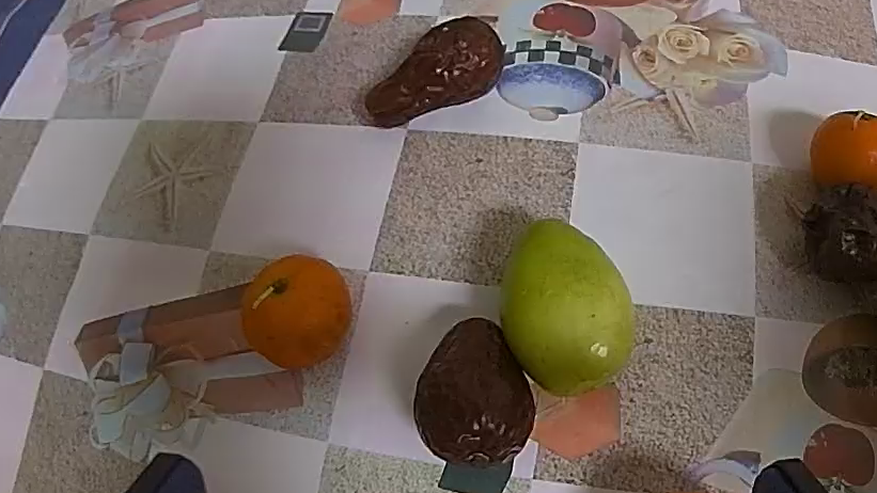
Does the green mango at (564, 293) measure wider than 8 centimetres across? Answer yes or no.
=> No.
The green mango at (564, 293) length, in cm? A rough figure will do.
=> About 5 centimetres.
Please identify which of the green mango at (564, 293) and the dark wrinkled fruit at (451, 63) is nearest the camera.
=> The green mango.
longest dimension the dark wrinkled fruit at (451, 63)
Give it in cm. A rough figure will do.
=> About 5 centimetres.
